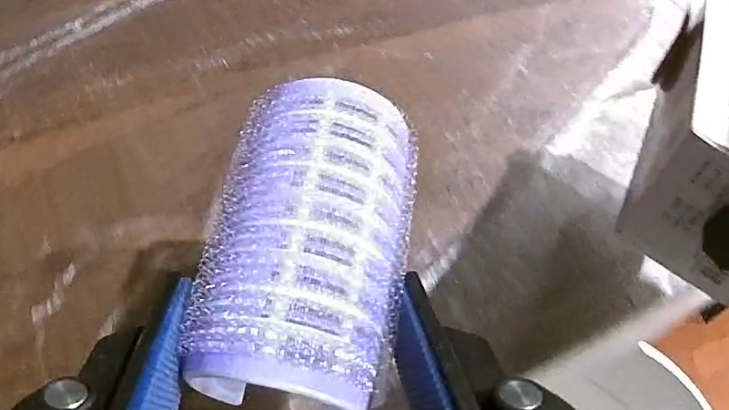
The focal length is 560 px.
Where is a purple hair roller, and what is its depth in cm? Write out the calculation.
Position in the image: (309, 237)
Endpoints: (211, 223), (404, 269)
Size in pixels = √((404 - 211)² + (269 - 223)²) = 198 px
Actual size ≈ 4.1 cm
Distance = focal length · actual size / size in pixels = 560 · 4.1 / 198 = 11.6 cm
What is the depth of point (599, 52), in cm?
24.5
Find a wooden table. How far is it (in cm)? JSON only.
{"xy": [203, 37], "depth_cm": 25.7}
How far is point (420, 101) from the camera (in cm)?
22.9
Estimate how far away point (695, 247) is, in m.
0.112
